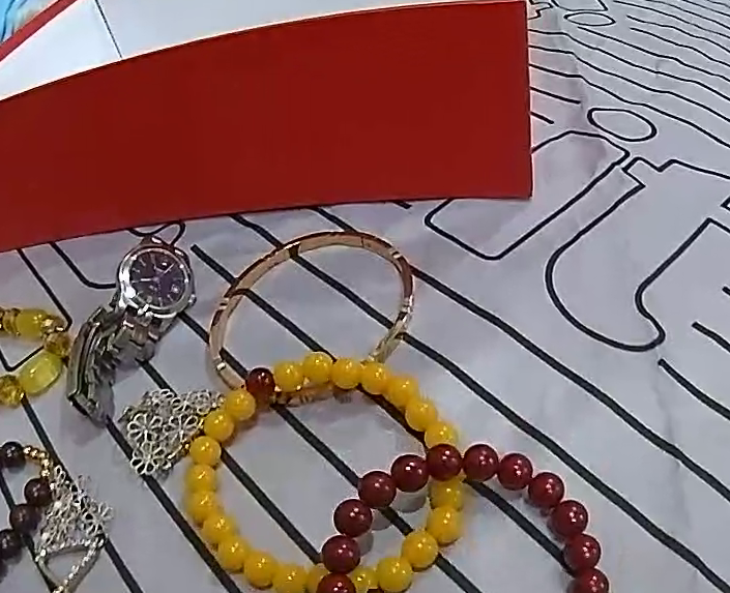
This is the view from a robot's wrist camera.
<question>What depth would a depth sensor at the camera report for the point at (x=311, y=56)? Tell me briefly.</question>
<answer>Depth: 6.7 inches.</answer>
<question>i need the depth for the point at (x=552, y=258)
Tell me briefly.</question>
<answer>Somewhere near 7.0 inches.</answer>
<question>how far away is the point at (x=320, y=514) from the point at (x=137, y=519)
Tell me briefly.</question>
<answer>Somewhere around 1.8 inches.</answer>
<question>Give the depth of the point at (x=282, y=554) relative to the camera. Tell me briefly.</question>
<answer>5.1 inches.</answer>
